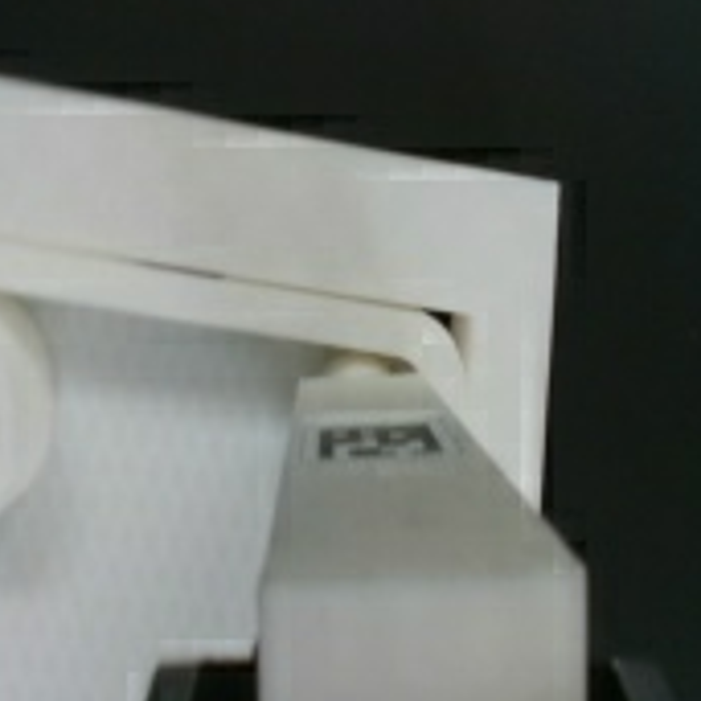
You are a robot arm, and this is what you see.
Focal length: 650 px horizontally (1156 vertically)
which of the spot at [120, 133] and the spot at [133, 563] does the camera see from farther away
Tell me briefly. The spot at [133, 563] is further.
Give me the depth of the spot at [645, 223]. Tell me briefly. Depth: 19.1 centimetres.
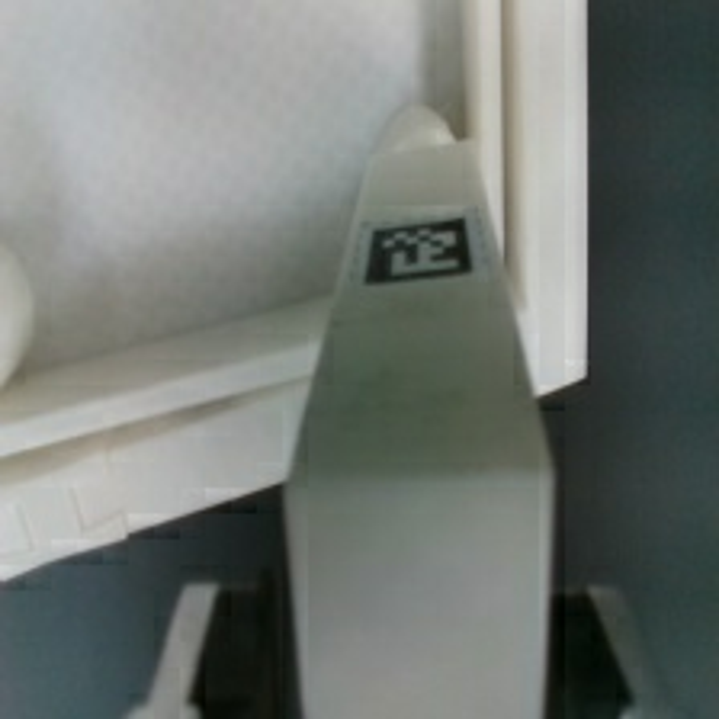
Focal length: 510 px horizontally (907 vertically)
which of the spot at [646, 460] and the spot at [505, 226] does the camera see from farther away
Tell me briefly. The spot at [646, 460] is further.
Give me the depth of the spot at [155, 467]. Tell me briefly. Depth: 18.3 centimetres.
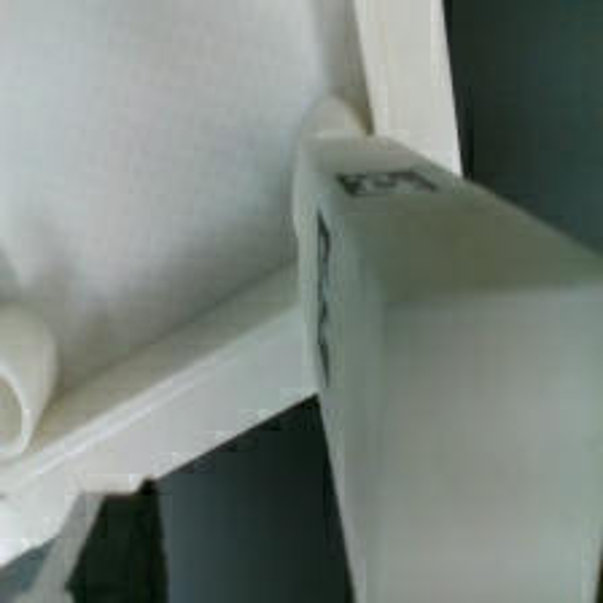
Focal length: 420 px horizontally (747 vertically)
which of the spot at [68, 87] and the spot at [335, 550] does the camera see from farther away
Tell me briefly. The spot at [335, 550] is further.
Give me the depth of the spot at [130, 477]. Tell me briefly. Depth: 20.3 centimetres.
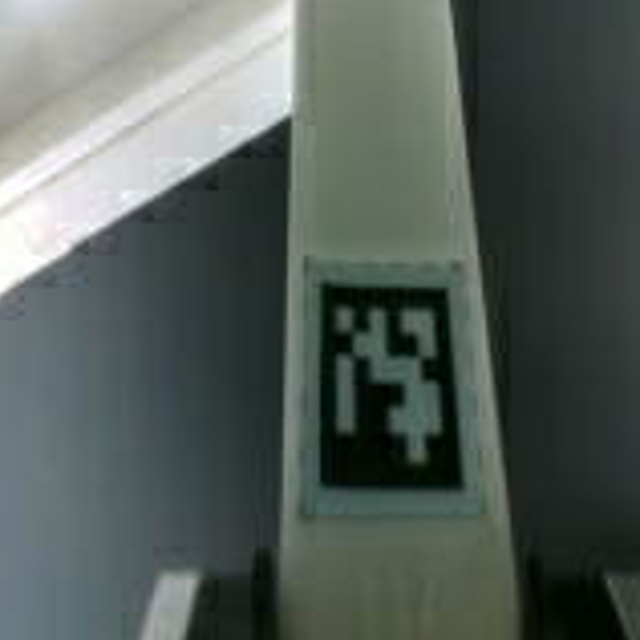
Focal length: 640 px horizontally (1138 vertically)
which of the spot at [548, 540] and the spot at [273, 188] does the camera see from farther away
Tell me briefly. The spot at [548, 540] is further.
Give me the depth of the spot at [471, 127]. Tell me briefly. Depth: 31.9 centimetres.
